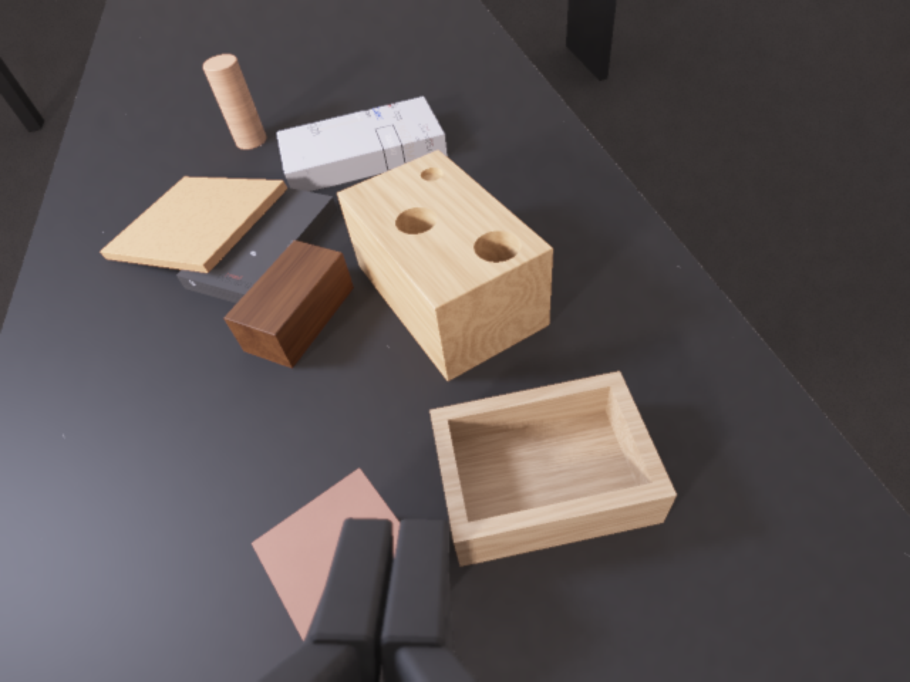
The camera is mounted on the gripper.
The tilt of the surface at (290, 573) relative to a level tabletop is 0 degrees.
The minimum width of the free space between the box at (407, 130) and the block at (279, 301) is 10.6 cm.
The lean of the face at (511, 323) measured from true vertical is 0 degrees.
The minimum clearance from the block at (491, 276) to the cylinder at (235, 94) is 21.8 cm.
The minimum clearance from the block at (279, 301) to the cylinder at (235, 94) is 20.4 cm.
